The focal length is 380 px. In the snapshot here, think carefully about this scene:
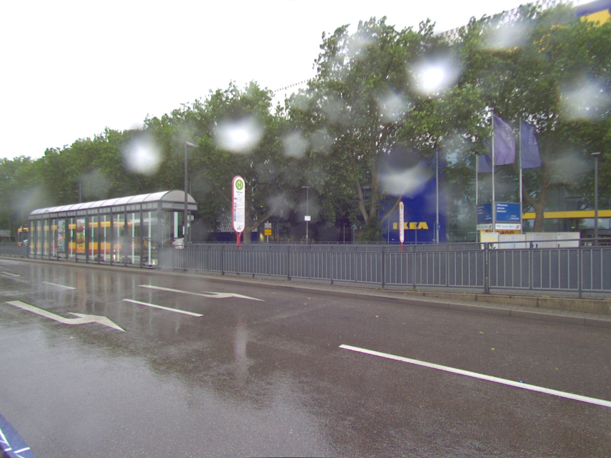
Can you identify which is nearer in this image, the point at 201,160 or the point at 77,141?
the point at 201,160

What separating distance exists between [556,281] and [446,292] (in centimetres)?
183

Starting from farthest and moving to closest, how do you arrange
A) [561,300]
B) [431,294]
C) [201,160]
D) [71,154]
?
[71,154]
[201,160]
[431,294]
[561,300]

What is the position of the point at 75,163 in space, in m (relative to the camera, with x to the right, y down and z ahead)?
(-37.89, -10.41, 61.41)

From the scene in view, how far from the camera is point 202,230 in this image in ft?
228

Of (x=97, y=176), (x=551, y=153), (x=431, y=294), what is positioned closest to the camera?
(x=431, y=294)

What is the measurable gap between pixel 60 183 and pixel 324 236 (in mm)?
43808

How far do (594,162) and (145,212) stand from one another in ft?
102

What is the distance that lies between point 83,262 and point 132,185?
3816cm

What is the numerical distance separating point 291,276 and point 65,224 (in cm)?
1665

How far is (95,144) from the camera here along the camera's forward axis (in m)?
62.6

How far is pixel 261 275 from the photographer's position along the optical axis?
36.3 feet

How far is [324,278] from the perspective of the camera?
31.6 ft

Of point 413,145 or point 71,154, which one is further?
point 71,154

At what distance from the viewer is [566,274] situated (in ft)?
21.6

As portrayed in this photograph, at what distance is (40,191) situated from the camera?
60687 mm

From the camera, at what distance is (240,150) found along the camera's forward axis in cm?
3957

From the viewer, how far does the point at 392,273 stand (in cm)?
847

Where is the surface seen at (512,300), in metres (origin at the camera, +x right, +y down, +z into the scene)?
(3.67, 1.23, 6.90)

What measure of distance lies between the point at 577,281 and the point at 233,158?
35.1 m

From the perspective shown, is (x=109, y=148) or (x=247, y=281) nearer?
(x=247, y=281)

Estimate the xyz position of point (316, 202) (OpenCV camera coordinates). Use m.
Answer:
(1.23, -3.11, 45.56)

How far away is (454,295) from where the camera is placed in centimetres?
748
